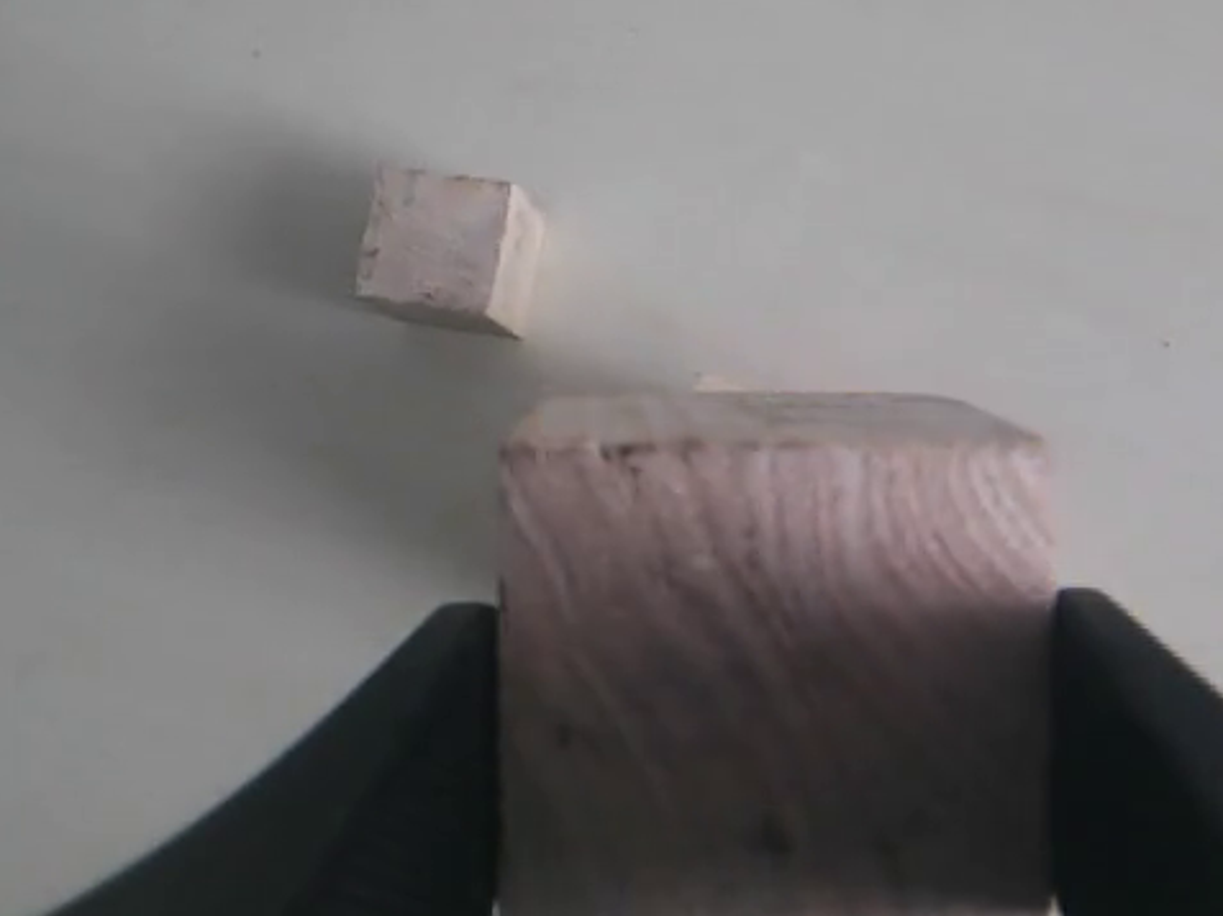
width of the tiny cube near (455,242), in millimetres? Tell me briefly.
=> The tiny cube near (455,242) has a width of 50 millimetres.
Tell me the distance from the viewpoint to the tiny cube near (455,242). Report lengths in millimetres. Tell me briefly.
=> The tiny cube near (455,242) sits 352 millimetres from the camera.
